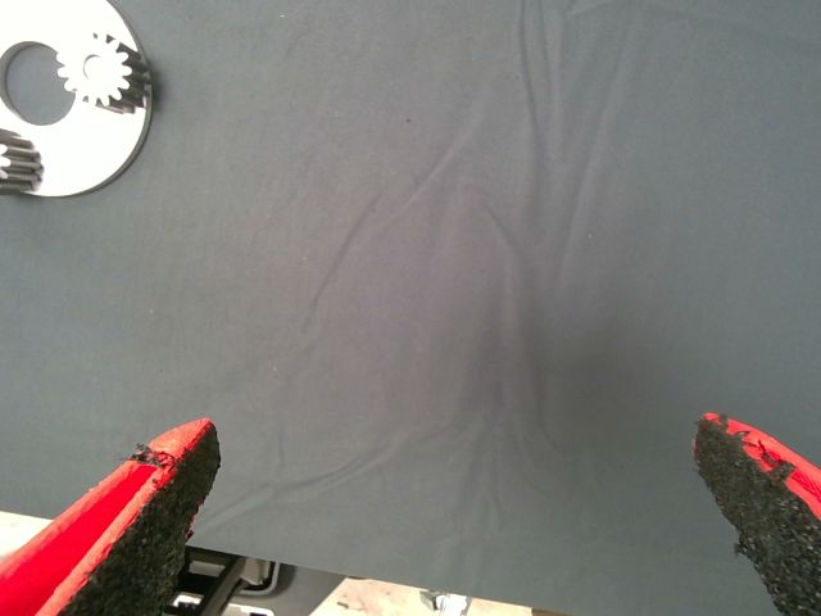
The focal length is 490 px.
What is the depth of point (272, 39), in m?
0.32
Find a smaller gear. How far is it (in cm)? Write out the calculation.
Location: (21, 167)
Opposite edges: (21, 137), (21, 191)
Apparent size = 191 - 137 = 54 px
Physical size ≈ 3.4 cm
Depth = focal length × physical size / apparent size = 490 × 3.4 / 54 = 30.9 cm
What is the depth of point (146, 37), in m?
0.32
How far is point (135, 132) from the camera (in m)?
0.32
